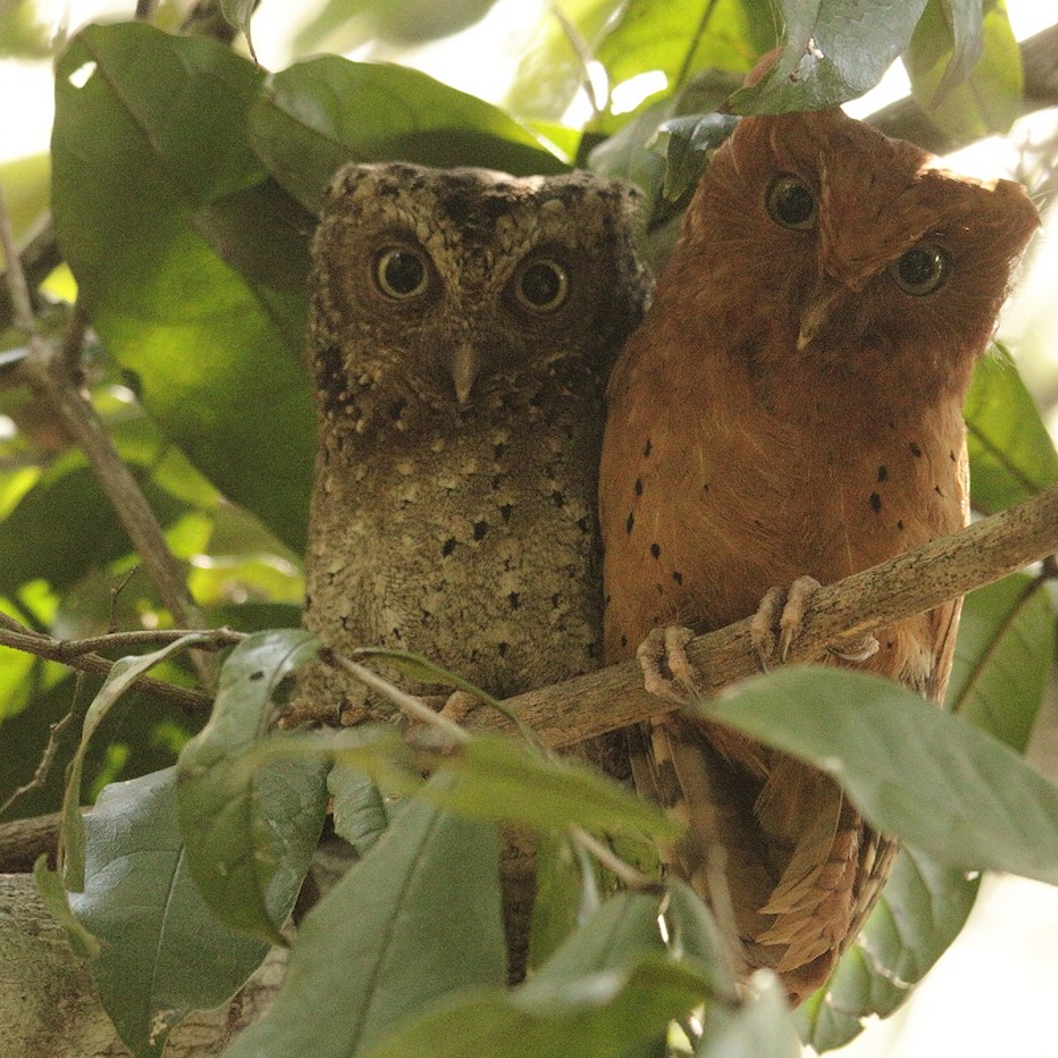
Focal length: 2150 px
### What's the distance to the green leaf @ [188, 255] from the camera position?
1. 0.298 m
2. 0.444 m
2.

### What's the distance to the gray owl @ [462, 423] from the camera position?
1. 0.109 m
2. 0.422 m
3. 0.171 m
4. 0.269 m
2.

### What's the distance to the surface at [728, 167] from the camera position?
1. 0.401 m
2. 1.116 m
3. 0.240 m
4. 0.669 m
1.

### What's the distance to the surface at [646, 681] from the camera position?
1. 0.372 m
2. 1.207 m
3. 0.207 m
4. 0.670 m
1.

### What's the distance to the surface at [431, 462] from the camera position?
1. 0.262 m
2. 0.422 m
2.

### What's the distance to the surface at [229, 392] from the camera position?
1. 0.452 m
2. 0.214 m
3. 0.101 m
1.

